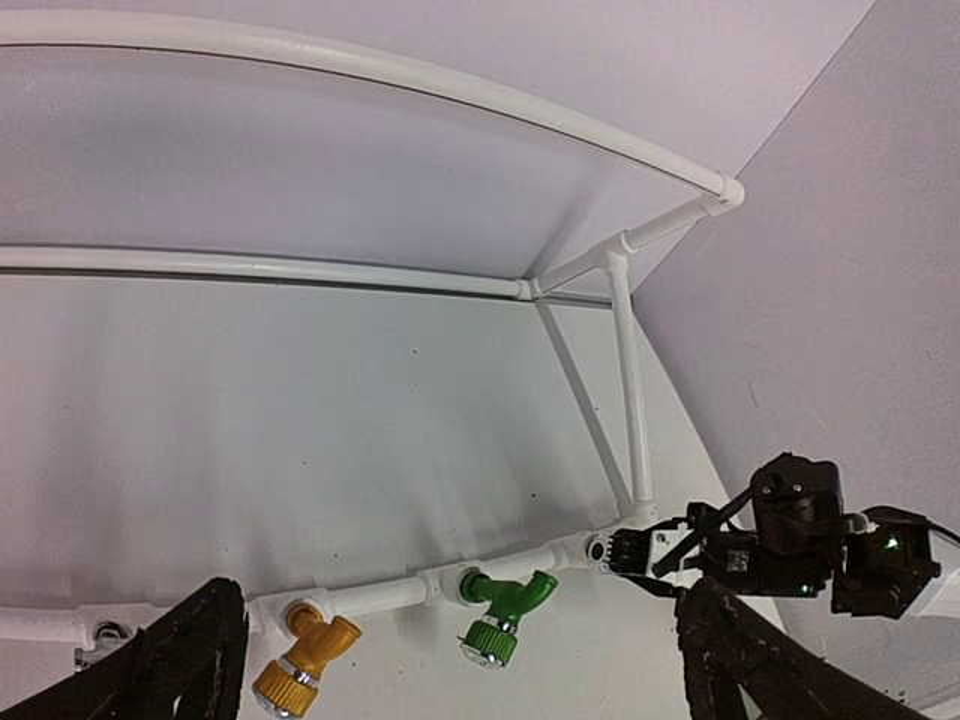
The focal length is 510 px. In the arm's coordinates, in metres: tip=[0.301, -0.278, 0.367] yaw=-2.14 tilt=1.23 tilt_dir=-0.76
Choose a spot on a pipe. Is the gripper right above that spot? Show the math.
Pipe: at (195, 38)
Where the gripper would land: (279, 676)
Error right in the picture ≈ -0.162 m
Error up in the picture ≈ 0.257 m
Picture right, in the arm's axes = (cos(yaw), sin(yaw)) = (cos(-2.14), sin(-2.14)) = (-0.539, -0.842)
Picture up, in the arm's axes = (-sin(yaw), cos(yaw)) = (0.842, -0.539)
Move = error right × picture right + error up × picture up = -0.162 × (-0.539, -0.842) + 0.257 × (0.842, -0.539) = (0.304, -0.002) m
Goal = tip + move = (0.301, -0.278) + (0.304, -0.002) = (0.605, -0.280) m
Distance to move = √(0.304² + (-0.002)²) = 0.304 m
Lined up (within 0.02 m)? 0.304 ≥ 0.02, so no
